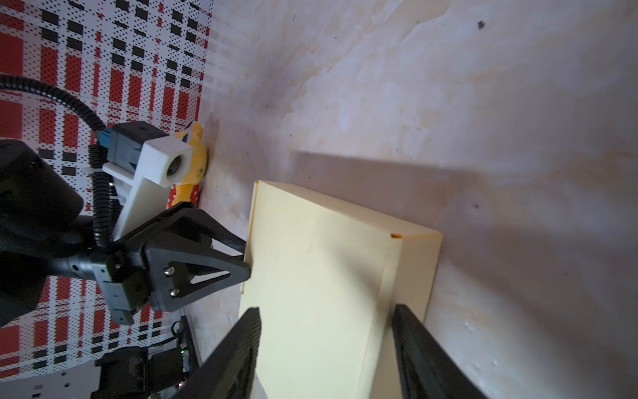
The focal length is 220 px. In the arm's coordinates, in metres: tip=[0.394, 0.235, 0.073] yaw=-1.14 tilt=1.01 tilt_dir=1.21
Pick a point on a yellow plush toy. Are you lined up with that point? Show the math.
Yellow plush toy: pixel (189, 135)
Going straight down, the gripper lands at: (349, 312)
Offset right in the image ≈ -0.385 m
Offset up in the image ≈ 0.212 m
Image right, in the arm's axes = (cos(yaw), sin(yaw)) = (cos(-1.14), sin(-1.14)) = (0.418, -0.909)
Image up, in the arm's axes = (-sin(yaw), cos(yaw)) = (0.909, 0.418)
Move = offset right × image right + offset up × image up = -0.385 × (0.418, -0.909) + 0.212 × (0.909, 0.418) = (0.032, 0.439) m
Goal = tip + move = (0.394, 0.235) + (0.032, 0.439) = (0.426, 0.674) m
Length of the move = √(0.032² + 0.439²) = 0.440 m
Lined up (within 0.02 m)? 0.440 ≥ 0.02, so no
